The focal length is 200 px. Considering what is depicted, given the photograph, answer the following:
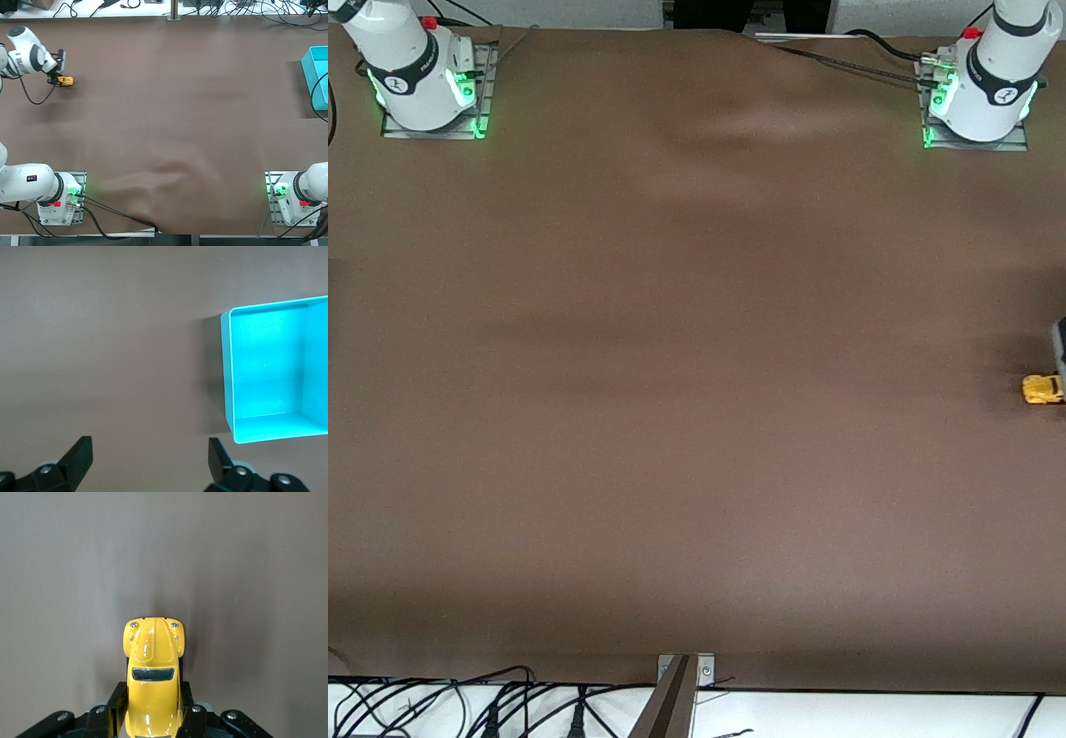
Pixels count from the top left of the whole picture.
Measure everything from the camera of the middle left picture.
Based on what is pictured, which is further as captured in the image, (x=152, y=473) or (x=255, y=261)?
(x=152, y=473)

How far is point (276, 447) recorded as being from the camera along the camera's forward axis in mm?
599

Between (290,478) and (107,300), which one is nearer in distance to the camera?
(290,478)

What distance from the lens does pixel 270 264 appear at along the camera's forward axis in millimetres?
475

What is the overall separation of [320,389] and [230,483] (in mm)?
531

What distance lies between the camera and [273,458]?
0.609m

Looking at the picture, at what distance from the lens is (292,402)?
560 mm

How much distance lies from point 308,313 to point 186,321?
1.016 feet

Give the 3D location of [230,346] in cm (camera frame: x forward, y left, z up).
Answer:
(42.4, -14.0, 4.9)

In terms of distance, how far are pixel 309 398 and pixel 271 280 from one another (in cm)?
32.5

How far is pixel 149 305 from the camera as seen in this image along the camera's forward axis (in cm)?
49.9

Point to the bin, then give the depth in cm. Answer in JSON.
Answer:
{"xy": [229, 374], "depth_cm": 46.2}

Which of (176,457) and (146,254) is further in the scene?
(176,457)

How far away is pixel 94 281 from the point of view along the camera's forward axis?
1.591ft

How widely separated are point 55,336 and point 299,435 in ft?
2.146

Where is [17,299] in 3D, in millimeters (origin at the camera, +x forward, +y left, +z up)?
(495, 373, 177)

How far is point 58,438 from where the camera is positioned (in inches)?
23.31

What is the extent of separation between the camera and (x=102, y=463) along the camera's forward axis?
61.4cm
